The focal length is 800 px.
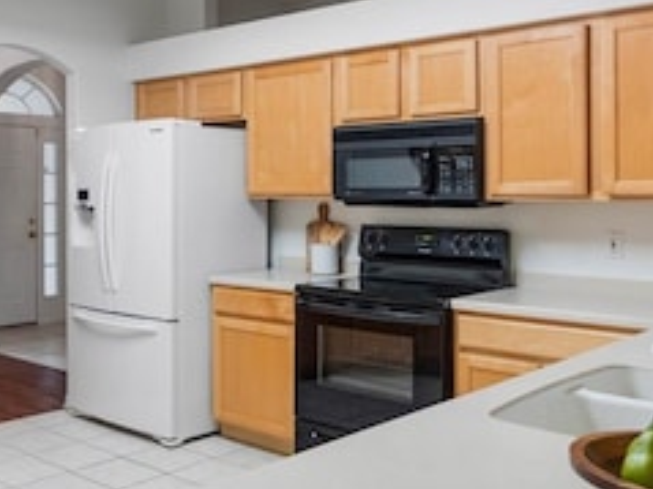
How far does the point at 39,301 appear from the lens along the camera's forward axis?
7457 millimetres

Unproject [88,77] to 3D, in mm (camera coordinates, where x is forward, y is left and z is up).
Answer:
(4675, 1449, 1023)

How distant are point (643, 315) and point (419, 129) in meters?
1.22

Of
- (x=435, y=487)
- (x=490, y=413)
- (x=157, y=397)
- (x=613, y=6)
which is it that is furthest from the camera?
(x=157, y=397)

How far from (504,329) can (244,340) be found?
1.34m

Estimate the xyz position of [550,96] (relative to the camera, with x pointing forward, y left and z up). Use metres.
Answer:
(3.75, -0.90, 0.64)

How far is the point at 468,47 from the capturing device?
389 centimetres

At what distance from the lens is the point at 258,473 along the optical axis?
1.37 metres

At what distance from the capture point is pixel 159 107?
486cm

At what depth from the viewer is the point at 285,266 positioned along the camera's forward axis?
192 inches

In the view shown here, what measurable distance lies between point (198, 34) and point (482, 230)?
1.92 metres

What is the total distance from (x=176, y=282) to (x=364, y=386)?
1061 mm

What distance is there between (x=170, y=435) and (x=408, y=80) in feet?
7.05

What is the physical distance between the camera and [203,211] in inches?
170

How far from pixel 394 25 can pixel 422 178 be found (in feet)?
2.48

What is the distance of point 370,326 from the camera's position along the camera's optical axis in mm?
3825

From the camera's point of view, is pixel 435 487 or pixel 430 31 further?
pixel 430 31

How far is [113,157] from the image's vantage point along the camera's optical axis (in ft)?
14.0

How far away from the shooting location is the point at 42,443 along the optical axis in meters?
4.06

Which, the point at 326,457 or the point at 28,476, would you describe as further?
the point at 28,476

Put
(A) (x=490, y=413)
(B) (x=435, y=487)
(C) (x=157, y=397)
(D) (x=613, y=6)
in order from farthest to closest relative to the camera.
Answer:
(C) (x=157, y=397) → (D) (x=613, y=6) → (A) (x=490, y=413) → (B) (x=435, y=487)

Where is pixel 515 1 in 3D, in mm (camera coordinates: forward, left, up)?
(3756, -773, 1068)

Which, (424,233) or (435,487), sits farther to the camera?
(424,233)
